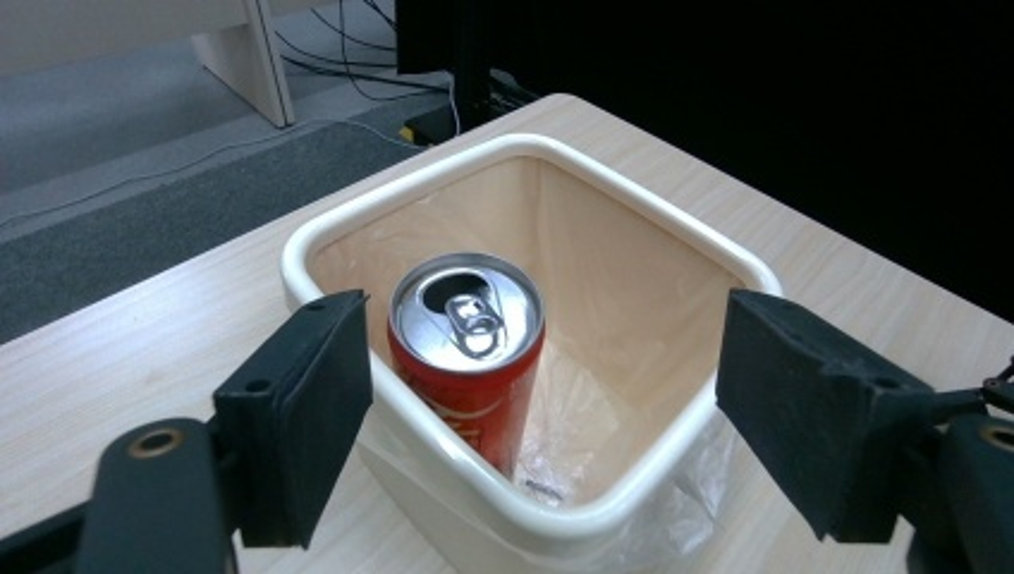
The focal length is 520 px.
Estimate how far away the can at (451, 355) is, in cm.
17.6
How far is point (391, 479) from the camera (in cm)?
26.1
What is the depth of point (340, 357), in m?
0.084
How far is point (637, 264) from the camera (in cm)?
26.6
